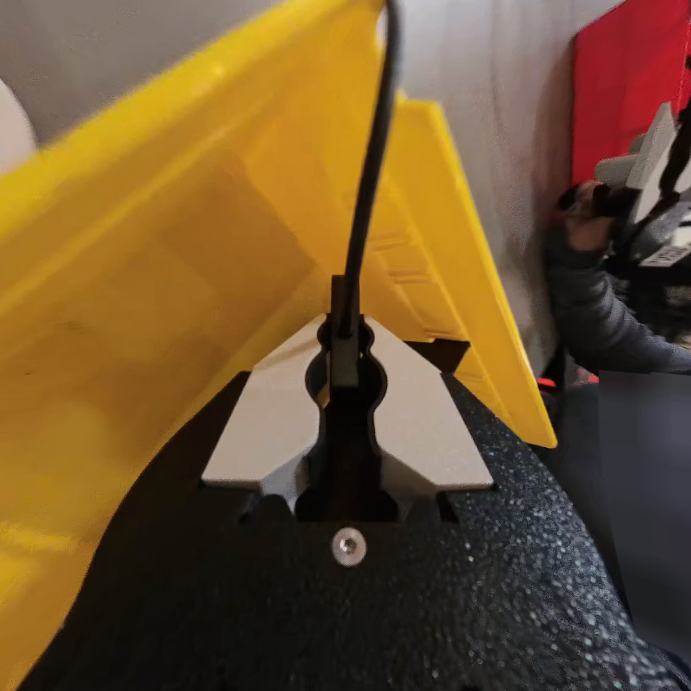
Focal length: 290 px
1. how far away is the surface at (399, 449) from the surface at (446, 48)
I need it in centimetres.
31.8 cm
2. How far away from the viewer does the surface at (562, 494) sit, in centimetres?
6.2 cm
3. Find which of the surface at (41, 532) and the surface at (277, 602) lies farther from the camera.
the surface at (41, 532)
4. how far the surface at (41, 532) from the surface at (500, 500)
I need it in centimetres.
18.0 cm
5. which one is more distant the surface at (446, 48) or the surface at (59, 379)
the surface at (446, 48)
